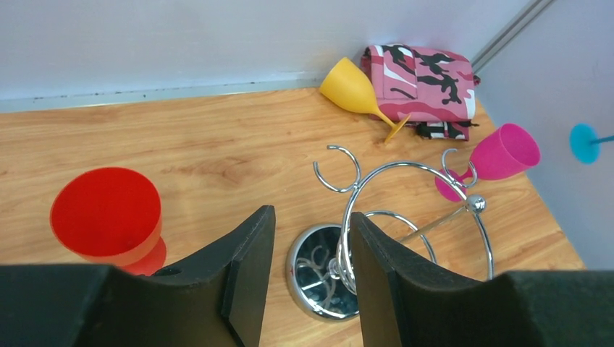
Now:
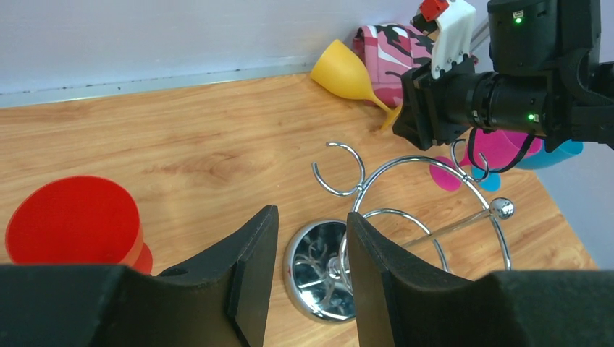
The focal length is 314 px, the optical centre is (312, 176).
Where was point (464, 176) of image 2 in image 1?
[453, 181]
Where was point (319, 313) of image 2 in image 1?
[319, 311]
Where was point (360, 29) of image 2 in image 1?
[367, 48]
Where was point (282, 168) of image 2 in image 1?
[289, 174]
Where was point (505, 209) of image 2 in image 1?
[477, 204]
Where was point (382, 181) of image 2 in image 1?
[384, 191]
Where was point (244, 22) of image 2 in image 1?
[260, 39]
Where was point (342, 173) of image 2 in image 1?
[345, 182]
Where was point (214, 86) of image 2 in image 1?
[230, 96]
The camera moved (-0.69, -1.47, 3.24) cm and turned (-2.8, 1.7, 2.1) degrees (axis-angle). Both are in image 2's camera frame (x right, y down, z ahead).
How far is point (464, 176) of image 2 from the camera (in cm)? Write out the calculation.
In image 1: (453, 181)
Lens distortion: small
With the camera's turn undone = (453, 181) rotated by (2.8, -1.7, -2.1) degrees = (442, 161)
Parallax in x = 442 - 464 = -22 px
Pixels from centre = 442 - 312 = 130 px
Depth = (focal length × move right - pixels from centre × move ahead) / parallax = (314 × (-0.69) - 130 × 3.24) / (-22) = (-216.66 - 421.2) / (-22) = -637.86 / (-22) = 29.0 cm
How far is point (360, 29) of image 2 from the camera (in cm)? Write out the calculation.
In image 1: (367, 48)
Lens distortion: small
With the camera's turn undone = (367, 48) rotated by (2.8, -1.7, -2.1) degrees = (353, 29)
Parallax in x = 353 - 360 = -7 px, too small to triangulate
Depth by eye ≈ 58.9 cm
